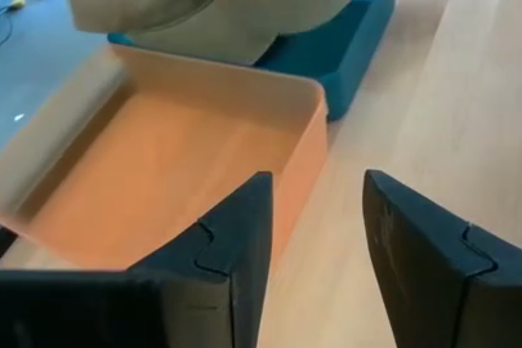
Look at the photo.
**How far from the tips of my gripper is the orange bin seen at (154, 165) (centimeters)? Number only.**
30.2

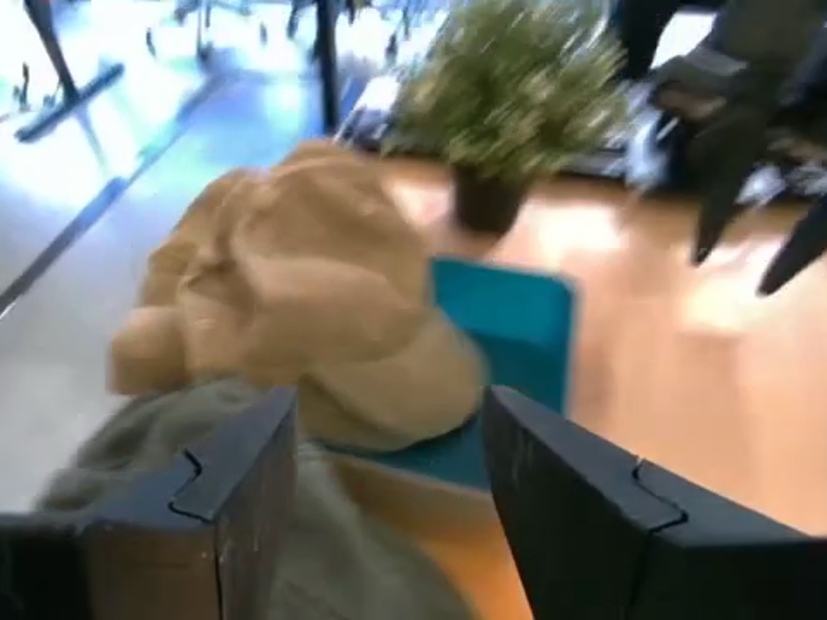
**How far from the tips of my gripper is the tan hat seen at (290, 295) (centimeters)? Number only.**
18.7

